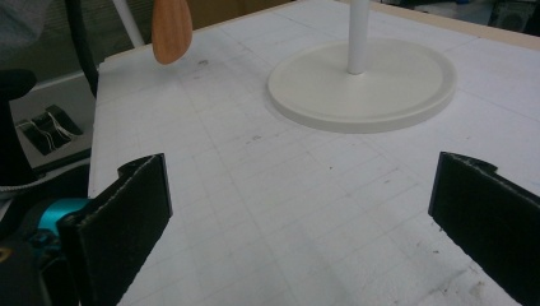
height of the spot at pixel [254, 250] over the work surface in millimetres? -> ~0mm.
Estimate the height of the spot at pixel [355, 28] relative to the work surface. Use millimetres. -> ~63mm.
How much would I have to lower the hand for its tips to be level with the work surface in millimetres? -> ~86mm.
